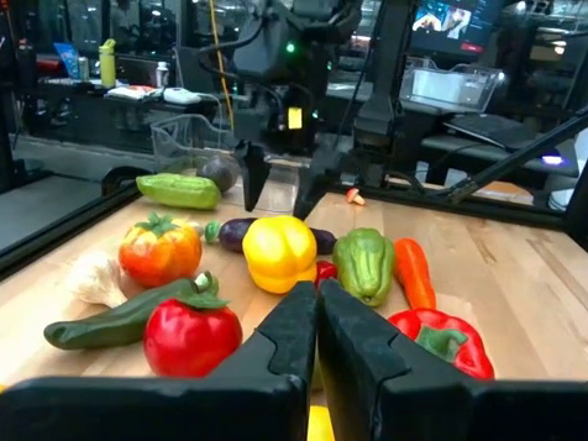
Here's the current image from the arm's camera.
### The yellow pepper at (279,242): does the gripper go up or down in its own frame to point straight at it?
Go down.

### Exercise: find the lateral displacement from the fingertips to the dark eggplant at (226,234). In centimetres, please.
Best guess: 7.9 centimetres to the left.

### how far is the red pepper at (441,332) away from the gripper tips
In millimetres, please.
193 millimetres, roughly.

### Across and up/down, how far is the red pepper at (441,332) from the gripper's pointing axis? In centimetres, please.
Shift 9.7 centimetres to the right and 10.3 centimetres down.

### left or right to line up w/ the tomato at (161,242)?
Pretty sure it's left.

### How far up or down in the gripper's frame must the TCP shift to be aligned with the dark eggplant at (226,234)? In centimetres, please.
Move 12.1 centimetres down.

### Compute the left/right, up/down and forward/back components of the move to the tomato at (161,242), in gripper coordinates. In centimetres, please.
In the end effector's own frame, reaching the tomato at (161,242) takes a move of 12.9 centimetres to the left, 9.3 centimetres down and 26.5 centimetres forward.

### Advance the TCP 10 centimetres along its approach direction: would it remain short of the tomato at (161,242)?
Yes.

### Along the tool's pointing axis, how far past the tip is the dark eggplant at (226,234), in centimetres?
Looks like 36.2 centimetres.

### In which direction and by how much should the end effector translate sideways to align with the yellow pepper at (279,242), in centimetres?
Approximately 1.3 centimetres to the left.

